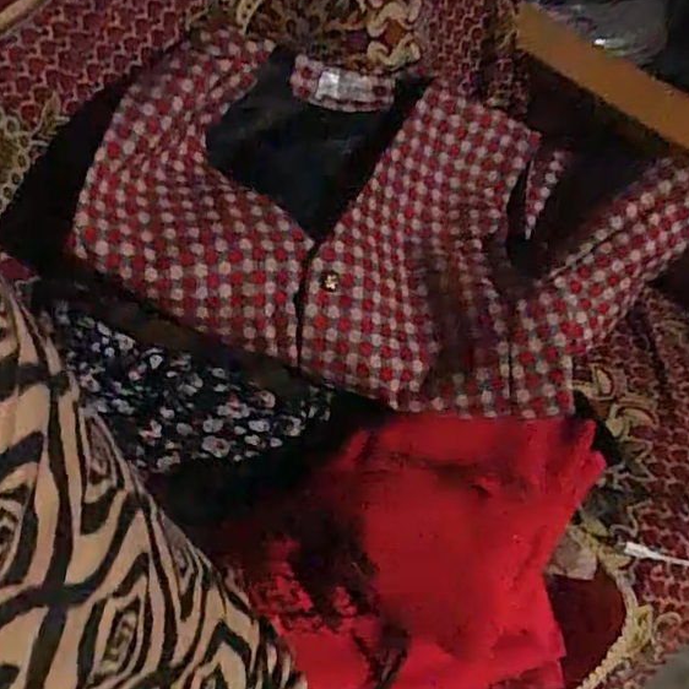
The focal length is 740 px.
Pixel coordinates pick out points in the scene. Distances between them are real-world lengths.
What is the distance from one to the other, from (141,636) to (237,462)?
36.4cm

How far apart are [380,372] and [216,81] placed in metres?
0.26

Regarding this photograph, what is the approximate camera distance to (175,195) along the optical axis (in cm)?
56.7

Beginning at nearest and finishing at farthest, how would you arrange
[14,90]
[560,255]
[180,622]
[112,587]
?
1. [112,587]
2. [180,622]
3. [14,90]
4. [560,255]

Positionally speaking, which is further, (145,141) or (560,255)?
(560,255)

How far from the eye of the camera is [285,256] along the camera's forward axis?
0.55m

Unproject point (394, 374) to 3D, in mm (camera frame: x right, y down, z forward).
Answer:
(37, 23, 565)

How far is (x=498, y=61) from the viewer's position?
738mm

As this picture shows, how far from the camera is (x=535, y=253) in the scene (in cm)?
63.6

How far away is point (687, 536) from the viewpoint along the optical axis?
59.9cm

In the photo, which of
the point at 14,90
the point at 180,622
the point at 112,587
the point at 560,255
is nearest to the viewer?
the point at 112,587

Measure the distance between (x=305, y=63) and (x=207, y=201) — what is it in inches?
6.51

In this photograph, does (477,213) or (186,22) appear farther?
(477,213)

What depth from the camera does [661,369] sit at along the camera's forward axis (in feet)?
2.16

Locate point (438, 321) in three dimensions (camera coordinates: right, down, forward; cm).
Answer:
(7.3, -1.8, 58.9)

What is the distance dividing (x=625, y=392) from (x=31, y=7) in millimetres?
566

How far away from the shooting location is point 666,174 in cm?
63.8

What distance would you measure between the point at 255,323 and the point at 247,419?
8.0 cm

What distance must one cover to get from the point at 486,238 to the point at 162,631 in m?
0.49

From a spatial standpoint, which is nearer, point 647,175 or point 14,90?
point 14,90

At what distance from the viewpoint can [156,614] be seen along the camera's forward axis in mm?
211

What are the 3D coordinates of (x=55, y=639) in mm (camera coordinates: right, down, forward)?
(-70, 71, 174)

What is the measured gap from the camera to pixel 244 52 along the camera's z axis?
1.904 ft
